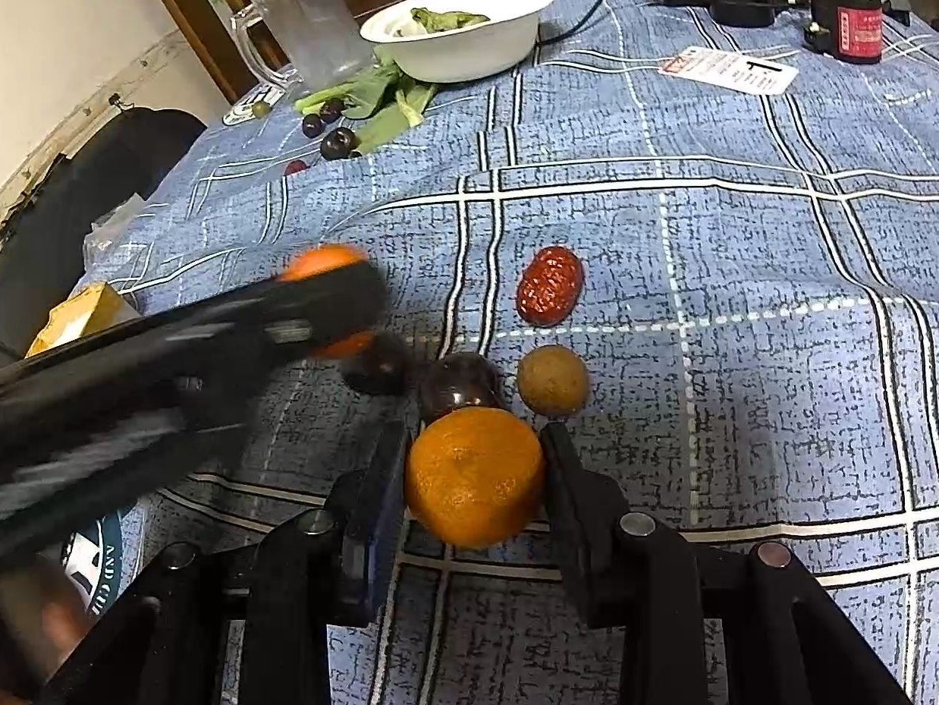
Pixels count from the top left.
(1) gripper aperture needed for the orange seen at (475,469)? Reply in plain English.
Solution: Close to 31 millimeters.
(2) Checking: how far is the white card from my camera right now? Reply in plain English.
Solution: Somewhere near 226 millimeters.
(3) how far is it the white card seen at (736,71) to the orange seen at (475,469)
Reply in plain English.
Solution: Just about 278 millimeters.
